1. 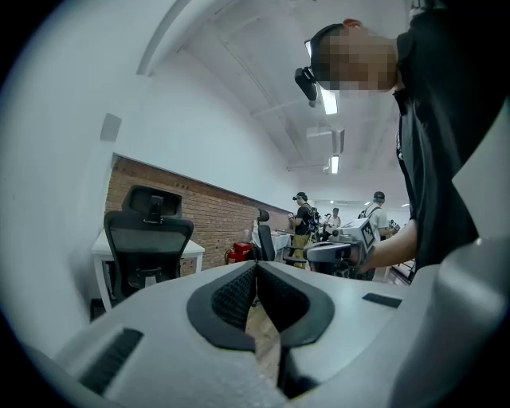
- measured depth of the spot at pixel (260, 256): 2.25 meters
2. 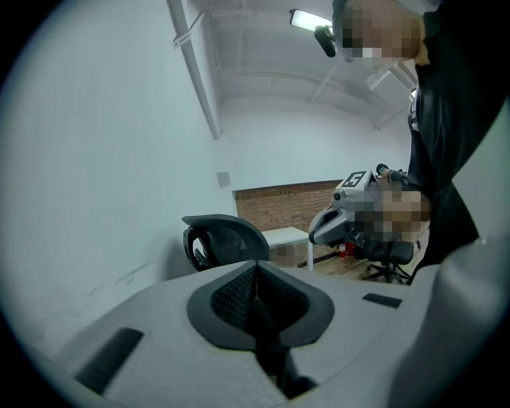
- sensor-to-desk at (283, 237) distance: 1.47 meters
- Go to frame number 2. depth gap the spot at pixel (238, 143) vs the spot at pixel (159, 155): 1.42 meters
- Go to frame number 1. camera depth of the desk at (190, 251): 0.87 meters
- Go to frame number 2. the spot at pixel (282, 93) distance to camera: 1.86 meters
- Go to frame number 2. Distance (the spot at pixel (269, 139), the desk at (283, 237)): 1.55 meters
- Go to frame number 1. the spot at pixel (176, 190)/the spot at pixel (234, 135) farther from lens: the spot at pixel (234, 135)
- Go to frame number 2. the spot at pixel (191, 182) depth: 0.68 meters
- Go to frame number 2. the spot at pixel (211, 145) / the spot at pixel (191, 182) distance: 0.90 meters
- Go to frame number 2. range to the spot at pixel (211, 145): 1.36 meters
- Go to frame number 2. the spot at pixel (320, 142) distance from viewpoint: 1.98 meters
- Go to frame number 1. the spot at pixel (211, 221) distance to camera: 1.76 meters
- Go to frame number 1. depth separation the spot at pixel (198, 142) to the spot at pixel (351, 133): 0.99 meters
